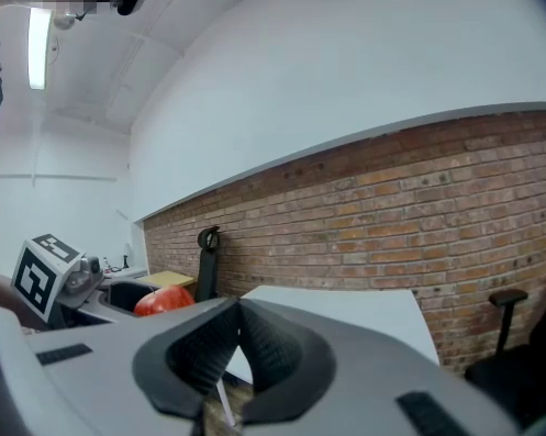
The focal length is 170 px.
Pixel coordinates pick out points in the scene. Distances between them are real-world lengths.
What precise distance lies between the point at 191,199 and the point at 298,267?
40.78 inches

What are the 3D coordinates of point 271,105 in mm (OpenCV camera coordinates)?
(7, -578, 765)

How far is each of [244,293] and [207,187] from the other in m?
0.755

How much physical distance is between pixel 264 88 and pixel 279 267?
1007 millimetres

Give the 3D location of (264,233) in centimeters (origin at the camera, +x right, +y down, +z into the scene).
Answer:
(-5.1, 9.0, 96.4)

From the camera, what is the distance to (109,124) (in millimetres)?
1697

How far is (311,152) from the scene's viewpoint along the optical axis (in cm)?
73.8

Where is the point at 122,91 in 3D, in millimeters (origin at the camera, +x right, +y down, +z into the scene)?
(-1928, -1715, 1332)

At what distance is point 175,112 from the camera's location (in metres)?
1.235

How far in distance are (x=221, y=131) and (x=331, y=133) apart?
66.8 cm

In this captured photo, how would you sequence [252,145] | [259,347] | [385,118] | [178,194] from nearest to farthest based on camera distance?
[259,347] < [385,118] < [252,145] < [178,194]

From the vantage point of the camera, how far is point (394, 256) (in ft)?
2.108

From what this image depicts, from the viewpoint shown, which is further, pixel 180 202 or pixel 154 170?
pixel 154 170

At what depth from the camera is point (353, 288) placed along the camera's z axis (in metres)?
0.727

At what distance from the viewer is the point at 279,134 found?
753 millimetres

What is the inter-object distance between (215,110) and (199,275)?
3.751ft

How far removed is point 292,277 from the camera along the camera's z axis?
34.59 inches

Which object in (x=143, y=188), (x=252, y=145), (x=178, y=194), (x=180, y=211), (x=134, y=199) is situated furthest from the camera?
(x=134, y=199)

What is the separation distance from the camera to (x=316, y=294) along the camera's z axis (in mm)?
762

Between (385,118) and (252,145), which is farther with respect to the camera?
(252,145)

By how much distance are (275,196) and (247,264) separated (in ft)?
1.521

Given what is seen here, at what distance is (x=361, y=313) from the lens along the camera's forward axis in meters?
0.530

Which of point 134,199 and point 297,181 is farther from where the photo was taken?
point 134,199
